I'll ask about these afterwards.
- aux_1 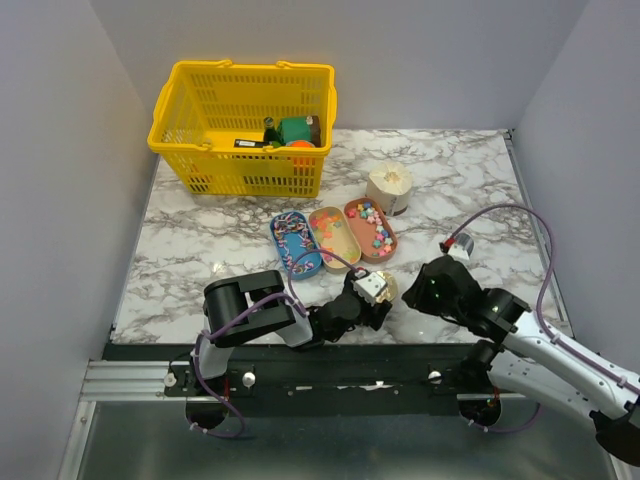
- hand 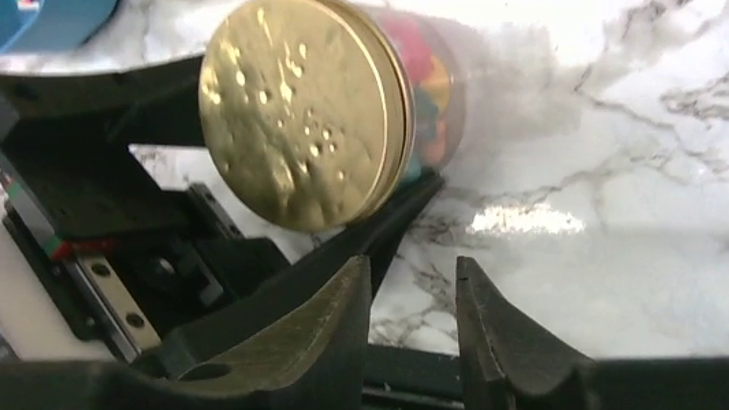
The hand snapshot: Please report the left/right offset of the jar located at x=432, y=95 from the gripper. 6 mm to the right or so.
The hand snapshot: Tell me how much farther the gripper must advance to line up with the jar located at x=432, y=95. 77 mm ahead.
